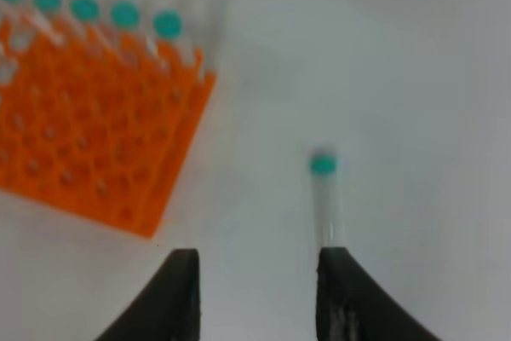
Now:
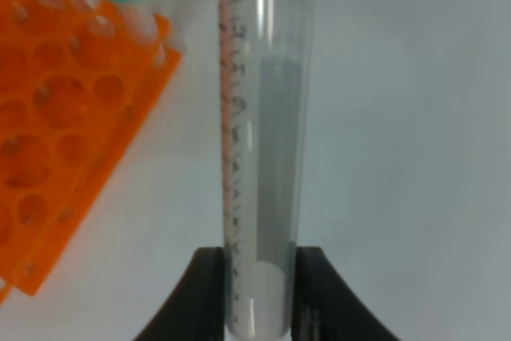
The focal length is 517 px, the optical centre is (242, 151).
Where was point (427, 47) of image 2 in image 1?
[368, 30]
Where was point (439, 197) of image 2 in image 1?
[400, 125]
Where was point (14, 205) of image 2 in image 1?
[121, 181]
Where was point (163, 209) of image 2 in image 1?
[214, 177]
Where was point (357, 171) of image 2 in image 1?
[339, 122]
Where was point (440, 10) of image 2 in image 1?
[371, 5]
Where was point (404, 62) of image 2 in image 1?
[354, 44]
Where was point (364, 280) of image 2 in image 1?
[361, 192]
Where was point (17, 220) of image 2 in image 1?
[124, 189]
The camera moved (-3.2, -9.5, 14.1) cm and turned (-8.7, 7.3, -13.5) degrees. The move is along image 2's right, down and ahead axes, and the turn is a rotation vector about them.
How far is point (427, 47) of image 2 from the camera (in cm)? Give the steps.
Match in image 1: (368, 30)
Lens distortion: small
Without the rotation = (368, 30) rotated by (8.7, -7.3, 13.5) degrees = (339, -25)
Parallax in x = 339 - 427 = -88 px
Pixels from centre = 339 - 242 = 97 px
Depth = (focal length * move right - pixels from centre * move ahead) / parallax = (517 * (-3.2) - 97 * 14.1) / (-88) = (-1654.4 - 1367.7) / (-88) = -3022.1 / (-88) = 34.3 cm
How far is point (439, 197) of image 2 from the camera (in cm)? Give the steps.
Match in image 1: (400, 125)
Lens distortion: small
Without the rotation = (400, 125) rotated by (8.7, -7.3, 13.5) degrees = (343, 77)
Parallax in y = 77 - 197 = -120 px
Pixels from centre = 77 - 151 = -74 px
Depth = (focal length * move down - pixels from centre * move ahead) / parallax = (517 * (-9.5) - (-74) * 14.1) / (-120) = (-4911.5 - (-1043.4)) / (-120) = -3868.1 / (-120) = 32.2 cm
